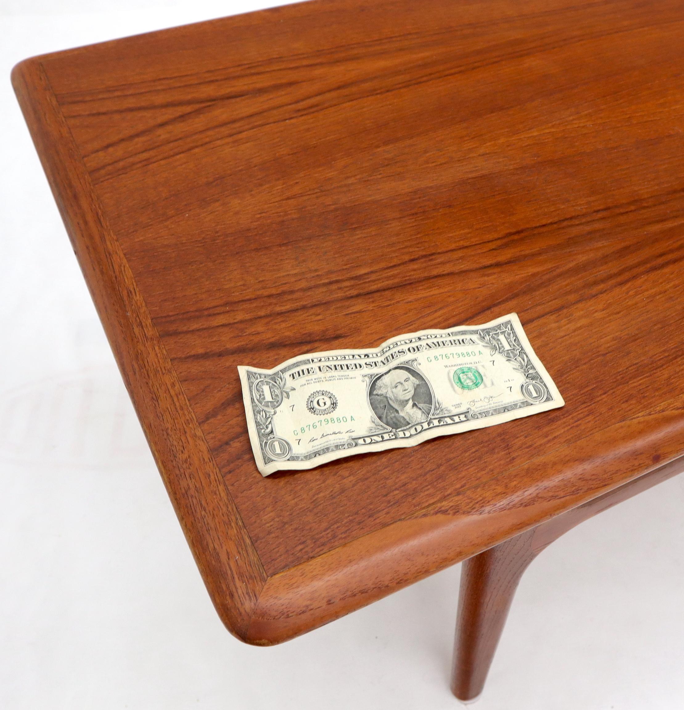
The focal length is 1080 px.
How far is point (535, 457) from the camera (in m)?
0.548
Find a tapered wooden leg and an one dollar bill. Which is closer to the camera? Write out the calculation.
Tapered wooden leg: pixel (485, 610), depth: about 69.4 cm
One dollar bill: pixel (391, 392), depth: about 56.6 cm
Compare the depths: 56.6 < 69.4
Answer: one dollar bill
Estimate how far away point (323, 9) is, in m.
0.817
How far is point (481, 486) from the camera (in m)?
0.538
